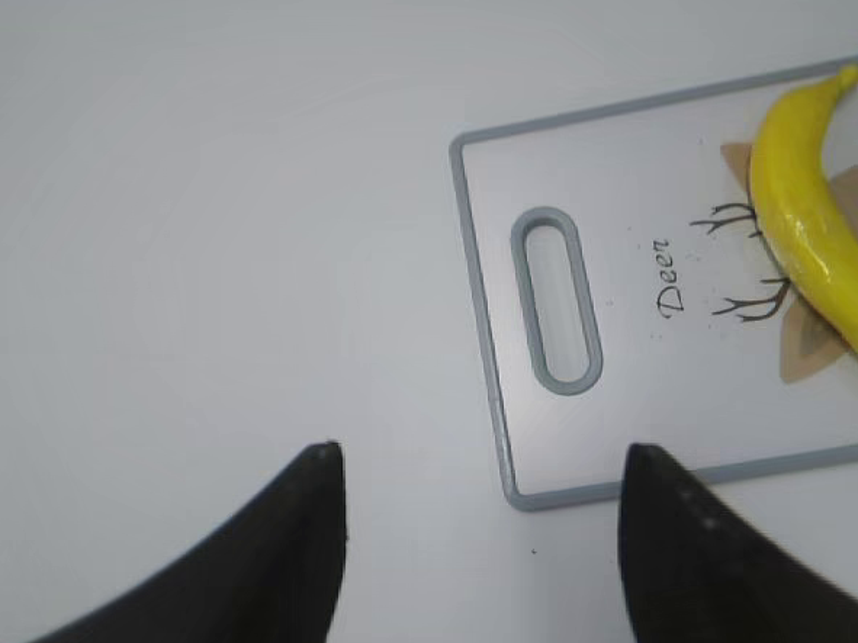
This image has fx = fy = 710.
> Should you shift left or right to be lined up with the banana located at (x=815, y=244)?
right
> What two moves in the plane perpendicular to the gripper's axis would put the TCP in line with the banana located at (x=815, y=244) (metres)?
0.177 to the right, 0.027 down
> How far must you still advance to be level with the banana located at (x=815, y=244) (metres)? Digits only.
0.263
